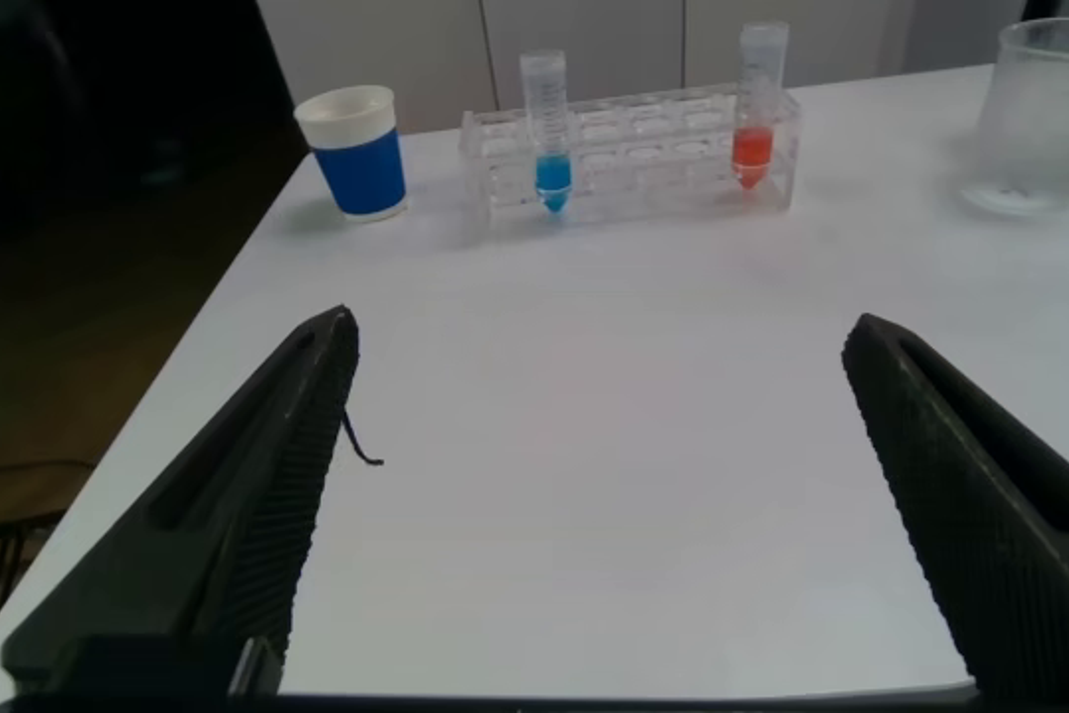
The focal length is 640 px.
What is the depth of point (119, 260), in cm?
224.3
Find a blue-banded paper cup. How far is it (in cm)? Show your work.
Location: (343, 155)
Edge pixels: (342, 90), (359, 221)
Apparent size = √((359 - 342)² + (221 - 90)²) = 132 px
Actual size ≈ 10.8 cm
Depth = focal length × actual size / apparent size = 640 × 10.8 / 132 = 52.4 cm
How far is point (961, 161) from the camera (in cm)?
49.3
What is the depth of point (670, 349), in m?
0.37
